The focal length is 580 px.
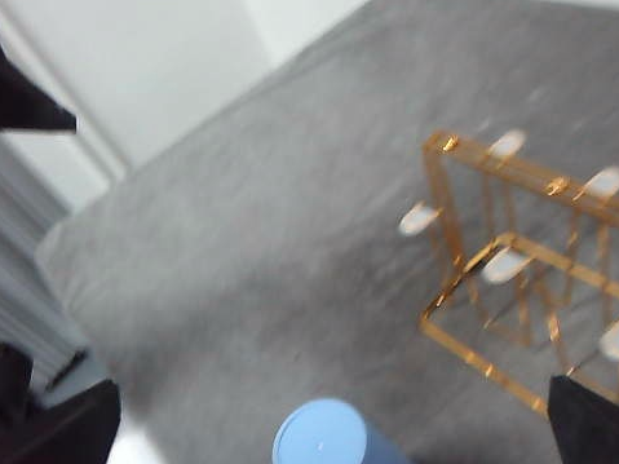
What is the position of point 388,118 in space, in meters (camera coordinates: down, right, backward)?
(-0.150, 0.104, -0.769)

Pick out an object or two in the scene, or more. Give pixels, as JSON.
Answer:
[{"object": "gold wire cupholder", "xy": [570, 272]}]

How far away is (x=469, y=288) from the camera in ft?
1.763

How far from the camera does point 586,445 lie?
10.3cm

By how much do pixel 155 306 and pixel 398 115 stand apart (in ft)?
1.276

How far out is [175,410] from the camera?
0.566 m

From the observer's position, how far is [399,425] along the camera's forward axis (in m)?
0.470

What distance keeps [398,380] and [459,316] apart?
3.25 inches

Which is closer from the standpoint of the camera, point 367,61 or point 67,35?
point 367,61

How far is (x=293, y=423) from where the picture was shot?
34.8 centimetres

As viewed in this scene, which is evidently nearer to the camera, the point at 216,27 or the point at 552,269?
the point at 552,269

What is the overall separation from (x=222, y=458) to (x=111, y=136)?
3.950ft

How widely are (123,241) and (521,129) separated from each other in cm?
52.3

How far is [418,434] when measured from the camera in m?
0.460

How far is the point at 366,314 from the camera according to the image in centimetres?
56.2

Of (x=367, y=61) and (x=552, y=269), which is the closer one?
(x=552, y=269)

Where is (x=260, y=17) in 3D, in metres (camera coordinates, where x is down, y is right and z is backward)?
(-0.556, -0.126, -1.548)

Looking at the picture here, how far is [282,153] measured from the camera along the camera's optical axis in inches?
31.51
